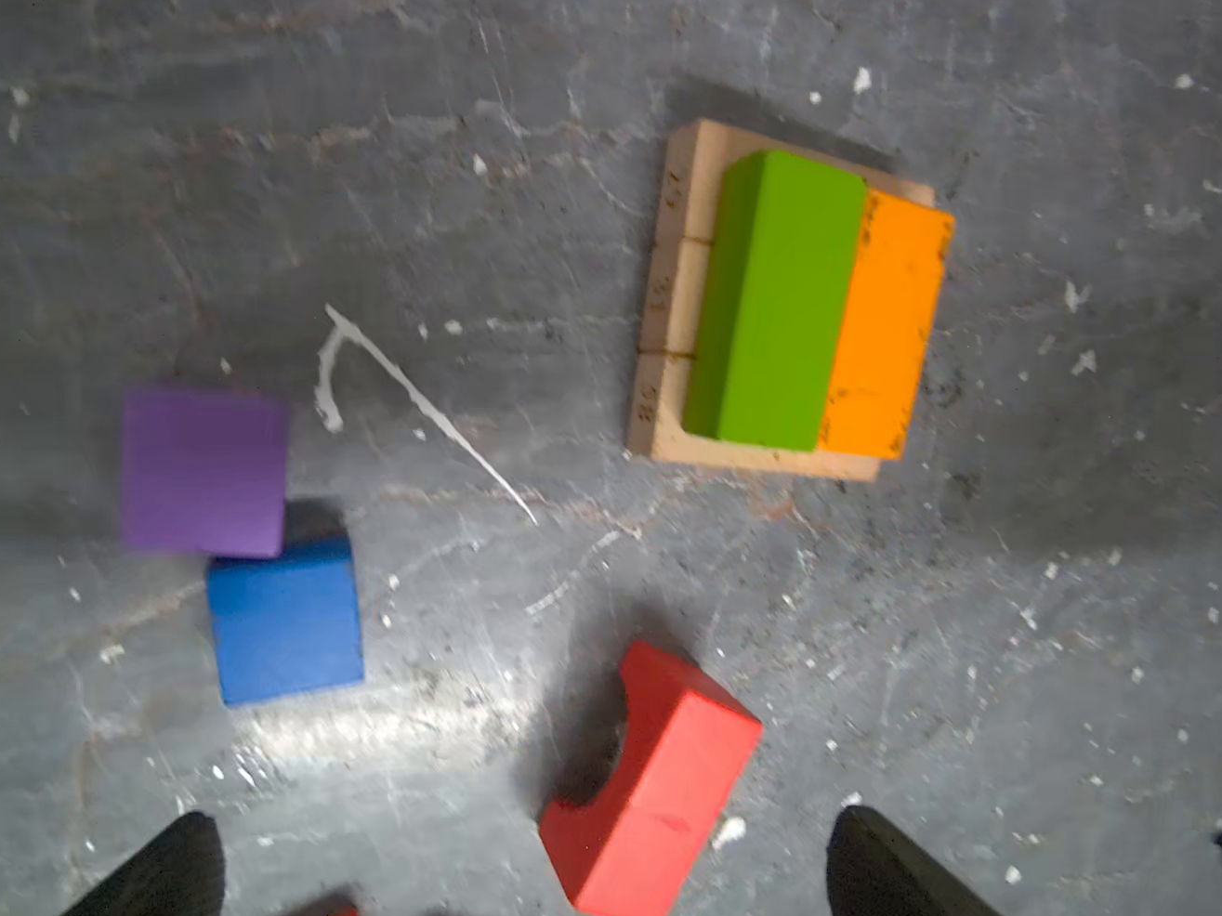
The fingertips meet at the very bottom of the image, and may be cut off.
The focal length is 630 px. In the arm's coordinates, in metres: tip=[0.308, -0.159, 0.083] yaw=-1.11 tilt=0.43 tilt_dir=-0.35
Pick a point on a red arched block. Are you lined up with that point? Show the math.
Red arched block: pixel (650, 790)
Where the gripper would land: (430, 657)
Offset right in the image ≈ 0.050 m
Offset up in the image ≈ -0.028 m
Image right, in the arm's axes = (cos(yaw), sin(yaw)) = (cos(-1.11), sin(-1.11)) = (0.445, -0.896)
Image up, in the arm's axes = (-sin(yaw), cos(yaw)) = (0.896, 0.445)
Move = offset right · image right + offset up · image up = 0.050 · (0.445, -0.896) + (-0.028) · (0.896, 0.445) = (-0.003, -0.057) m
Target = tip + move = (0.308, -0.159) + (-0.003, -0.057) = (0.305, -0.216) m
Length of the move = √((-0.003)² + (-0.057)²) = 0.057 m
Lined up (within 0.02 m)? 0.057 ≥ 0.02, so no
